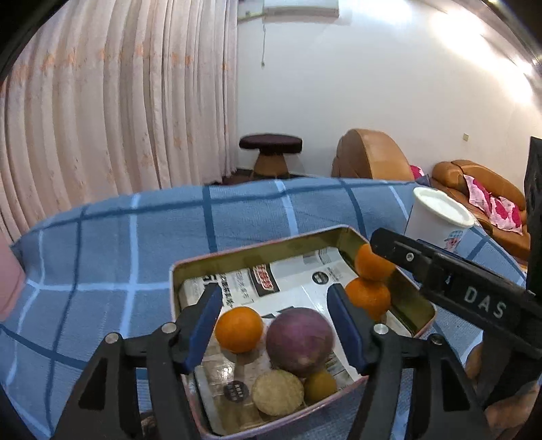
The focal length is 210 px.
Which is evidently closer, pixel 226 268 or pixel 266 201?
pixel 226 268

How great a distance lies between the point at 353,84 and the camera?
5.566ft

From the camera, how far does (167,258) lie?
22.6 centimetres

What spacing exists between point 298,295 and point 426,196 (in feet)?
0.730

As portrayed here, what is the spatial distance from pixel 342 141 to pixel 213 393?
6.181ft

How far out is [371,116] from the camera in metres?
1.855

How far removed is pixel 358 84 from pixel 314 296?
2392 millimetres

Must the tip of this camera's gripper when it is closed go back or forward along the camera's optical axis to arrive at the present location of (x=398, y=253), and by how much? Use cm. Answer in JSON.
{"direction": "back", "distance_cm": 2.4}

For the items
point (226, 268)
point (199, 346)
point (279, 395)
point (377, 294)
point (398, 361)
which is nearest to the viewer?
point (398, 361)

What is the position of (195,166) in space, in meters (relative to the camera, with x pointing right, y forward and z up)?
(-0.683, 1.692, 0.593)

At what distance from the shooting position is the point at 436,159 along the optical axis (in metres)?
1.866

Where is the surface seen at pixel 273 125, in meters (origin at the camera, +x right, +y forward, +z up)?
(0.005, 2.194, 1.248)

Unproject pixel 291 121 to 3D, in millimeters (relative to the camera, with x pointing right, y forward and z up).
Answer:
(213, 2123, 1278)

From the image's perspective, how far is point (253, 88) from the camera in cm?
195.5

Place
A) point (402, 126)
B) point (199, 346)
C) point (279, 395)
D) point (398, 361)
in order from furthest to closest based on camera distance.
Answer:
point (402, 126)
point (279, 395)
point (199, 346)
point (398, 361)

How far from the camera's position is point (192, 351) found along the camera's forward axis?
0.213 feet

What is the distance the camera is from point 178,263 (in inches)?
6.77

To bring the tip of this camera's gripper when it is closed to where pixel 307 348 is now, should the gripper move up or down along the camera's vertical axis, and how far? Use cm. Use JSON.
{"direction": "down", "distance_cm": 3.6}

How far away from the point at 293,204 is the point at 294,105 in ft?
7.327

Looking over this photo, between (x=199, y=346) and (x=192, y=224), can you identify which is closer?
(x=199, y=346)

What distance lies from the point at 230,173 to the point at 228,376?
2427 millimetres

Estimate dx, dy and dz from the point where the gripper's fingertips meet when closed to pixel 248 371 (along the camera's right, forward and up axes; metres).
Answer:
(-0.019, 0.007, -0.075)

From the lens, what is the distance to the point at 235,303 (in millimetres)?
191

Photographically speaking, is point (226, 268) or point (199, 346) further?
point (226, 268)

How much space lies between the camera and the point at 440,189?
1640 millimetres

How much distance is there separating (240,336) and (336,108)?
2408mm

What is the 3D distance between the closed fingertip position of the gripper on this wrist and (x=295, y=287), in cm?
8.8
